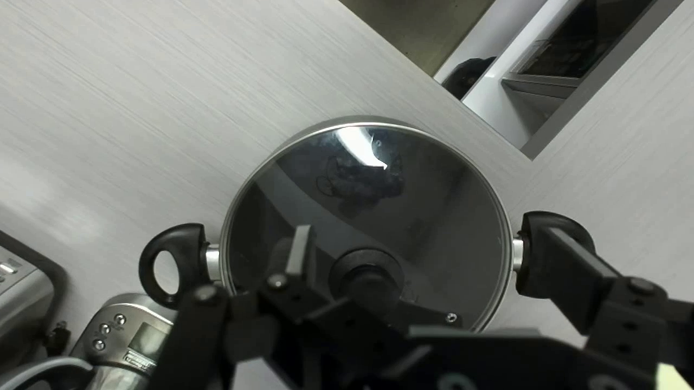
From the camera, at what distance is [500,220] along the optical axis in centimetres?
32.6

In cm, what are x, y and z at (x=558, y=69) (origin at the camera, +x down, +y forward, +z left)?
(-19.6, 61.4, -32.4)

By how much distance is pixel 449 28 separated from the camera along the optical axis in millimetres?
1251

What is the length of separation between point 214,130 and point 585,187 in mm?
401

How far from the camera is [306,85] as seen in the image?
396mm

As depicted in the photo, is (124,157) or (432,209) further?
(124,157)

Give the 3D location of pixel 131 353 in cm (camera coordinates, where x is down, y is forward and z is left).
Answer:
(19.1, 48.0, 26.1)

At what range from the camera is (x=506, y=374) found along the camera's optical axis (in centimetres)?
8.5

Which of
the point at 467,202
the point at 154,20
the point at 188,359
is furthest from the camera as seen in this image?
the point at 154,20

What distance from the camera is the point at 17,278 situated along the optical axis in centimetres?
40.7

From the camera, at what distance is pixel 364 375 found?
0.266 feet

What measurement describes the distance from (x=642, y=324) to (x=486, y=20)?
4.107ft

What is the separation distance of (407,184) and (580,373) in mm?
259

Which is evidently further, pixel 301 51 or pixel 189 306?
pixel 301 51

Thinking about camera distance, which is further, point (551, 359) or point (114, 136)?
point (114, 136)

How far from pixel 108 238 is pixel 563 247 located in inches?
18.54

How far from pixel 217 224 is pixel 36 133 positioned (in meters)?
0.205

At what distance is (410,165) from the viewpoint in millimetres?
322

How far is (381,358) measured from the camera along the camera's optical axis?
0.266 feet

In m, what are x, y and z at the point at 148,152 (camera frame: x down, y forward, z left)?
(-0.046, 0.420, 0.210)

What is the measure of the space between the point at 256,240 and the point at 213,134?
0.132 metres

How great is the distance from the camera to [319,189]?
33.5cm

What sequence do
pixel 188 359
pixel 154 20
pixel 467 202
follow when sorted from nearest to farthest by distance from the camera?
pixel 188 359, pixel 467 202, pixel 154 20
